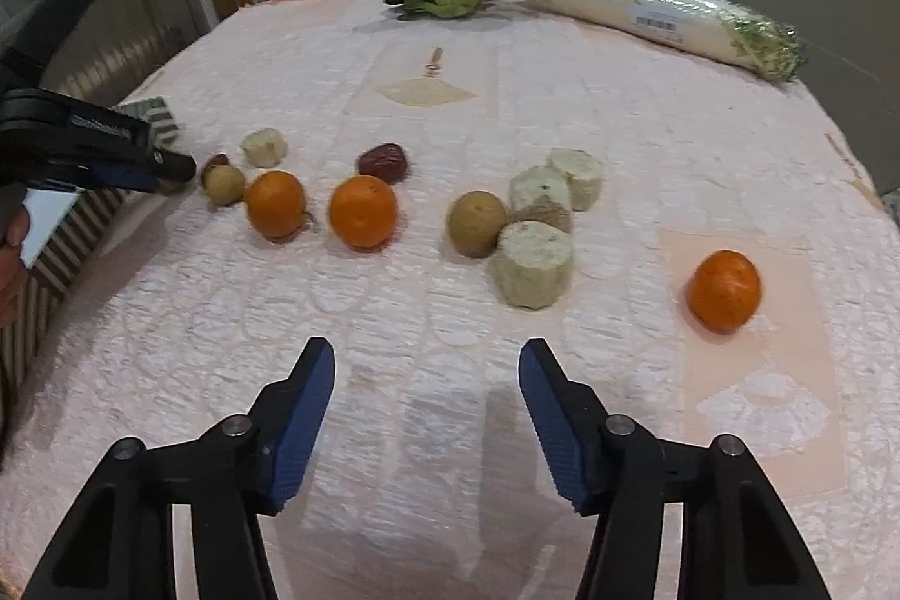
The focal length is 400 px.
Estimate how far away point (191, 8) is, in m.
0.60
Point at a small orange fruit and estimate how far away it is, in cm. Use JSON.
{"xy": [723, 293], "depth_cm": 12.4}
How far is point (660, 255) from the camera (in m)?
0.16
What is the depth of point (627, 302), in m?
0.15
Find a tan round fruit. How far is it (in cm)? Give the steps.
Pixel: (475, 220)
Endpoints: (461, 253), (489, 192)
Span in the image = sqrt((489 - 461)**2 + (253 - 192)**2) = 67 px
True span ~ 2.9 cm
Depth = focal length * true span / span in the image = 400 * 2.9 / 67 = 17.3 cm
